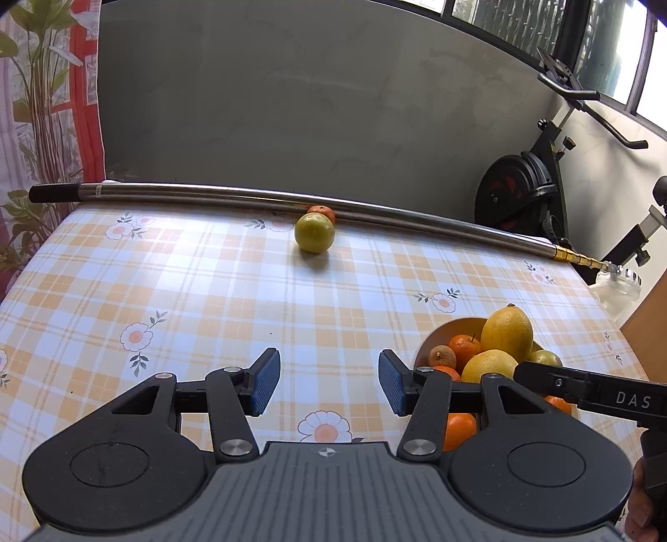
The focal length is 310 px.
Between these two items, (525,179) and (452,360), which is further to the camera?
(525,179)

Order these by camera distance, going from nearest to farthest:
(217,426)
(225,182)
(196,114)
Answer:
(217,426) < (196,114) < (225,182)

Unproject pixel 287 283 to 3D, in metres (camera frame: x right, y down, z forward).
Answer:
(-0.041, 0.002, 0.322)

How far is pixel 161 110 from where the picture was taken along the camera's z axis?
1108 mm

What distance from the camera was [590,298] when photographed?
428mm

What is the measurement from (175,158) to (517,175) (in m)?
1.553

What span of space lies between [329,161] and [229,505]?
1.455 meters

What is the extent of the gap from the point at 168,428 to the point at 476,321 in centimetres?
29.7

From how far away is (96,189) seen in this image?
0.356 m

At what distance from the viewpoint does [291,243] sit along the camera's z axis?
1.225 ft

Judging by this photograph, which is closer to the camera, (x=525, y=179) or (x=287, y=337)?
(x=287, y=337)

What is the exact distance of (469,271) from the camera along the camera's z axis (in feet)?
1.331

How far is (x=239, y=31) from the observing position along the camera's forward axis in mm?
921

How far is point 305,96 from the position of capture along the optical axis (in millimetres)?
1157

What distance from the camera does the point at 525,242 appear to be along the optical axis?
18.91 inches

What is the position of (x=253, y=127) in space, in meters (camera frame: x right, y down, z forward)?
(-0.326, -0.677, 1.231)

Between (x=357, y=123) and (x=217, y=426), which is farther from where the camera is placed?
(x=357, y=123)

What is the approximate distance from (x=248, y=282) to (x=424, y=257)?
0.768ft

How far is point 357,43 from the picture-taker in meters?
1.001

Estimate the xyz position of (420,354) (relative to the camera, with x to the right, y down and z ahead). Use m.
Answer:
(0.078, 0.061, 0.249)

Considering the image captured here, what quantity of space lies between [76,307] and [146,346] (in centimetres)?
10.1

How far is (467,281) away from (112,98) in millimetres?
1591

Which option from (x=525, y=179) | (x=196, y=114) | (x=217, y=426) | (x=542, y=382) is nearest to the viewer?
(x=217, y=426)
